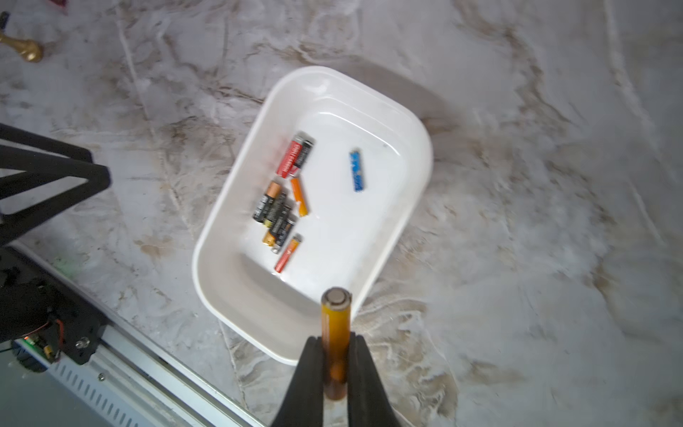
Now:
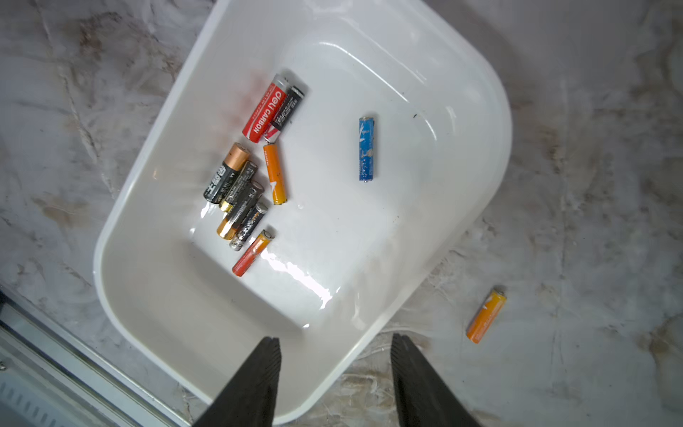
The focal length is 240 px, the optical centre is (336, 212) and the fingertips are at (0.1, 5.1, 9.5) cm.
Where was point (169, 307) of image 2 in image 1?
[234, 295]
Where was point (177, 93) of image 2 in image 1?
[242, 152]
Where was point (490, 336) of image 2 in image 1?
[471, 293]
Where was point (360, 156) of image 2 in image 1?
[353, 176]
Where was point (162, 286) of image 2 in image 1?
[228, 282]
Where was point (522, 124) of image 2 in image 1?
[455, 140]
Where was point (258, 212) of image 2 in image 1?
[289, 224]
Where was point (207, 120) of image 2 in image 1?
[256, 168]
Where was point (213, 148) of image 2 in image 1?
[258, 185]
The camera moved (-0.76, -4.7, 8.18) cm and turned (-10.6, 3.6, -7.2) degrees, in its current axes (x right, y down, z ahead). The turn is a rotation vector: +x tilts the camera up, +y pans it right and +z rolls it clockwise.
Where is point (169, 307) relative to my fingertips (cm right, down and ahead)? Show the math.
In image 1: (234, 295)
Lens distortion: small
Corrected for the turn = (234, 295) rotated by (10.6, -3.6, 7.2) degrees = (213, 236)
Disparity in y = 236 − 307 = -71 px
Pixels from centre = 236 − 212 = 24 px
Depth = (focal length × move down − pixels from centre × move ahead) / disparity = (240 × (-4.7) − 24 × 8.18) / (-71) = (-1128 − 196.32) / (-71) = -1324.32 / (-71) = 18.7 cm
Right of the camera ≈ -13.0 cm
Down from the camera ≈ 7.0 cm
From the fingertips = (right, down, depth) − fingertips = (-13.0, 7.0, 18.7) − (0.1, 5.1, 9.5) = (-13.1, 1.9, 9.2) cm
Between the fingers? no
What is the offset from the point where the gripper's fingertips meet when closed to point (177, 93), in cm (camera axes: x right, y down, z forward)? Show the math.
In image 1: (242, 152)
Lens distortion: small
Corrected for the turn = (242, 152) rotated by (10.6, -3.6, 7.2) degrees = (229, 86)
Disparity in x = 229 − 177 = 52 px
Pixels from centre = 229 − 336 = -107 px
Depth = (focal length × move right − pixels from centre × move ahead) / disparity = (240 × (-0.76) − (-107) × 8.18) / 52 = (-182.4 − (-875.26)) / 52 = 692.86 / 52 = 13.3 cm
Right of the camera ≈ -8.8 cm
Down from the camera ≈ -6.2 cm
From the fingertips = (right, down, depth) − fingertips = (-8.8, -6.2, 13.3) − (0.1, 5.1, 9.5) = (-8.9, -11.3, 3.8) cm
Between the fingers? no
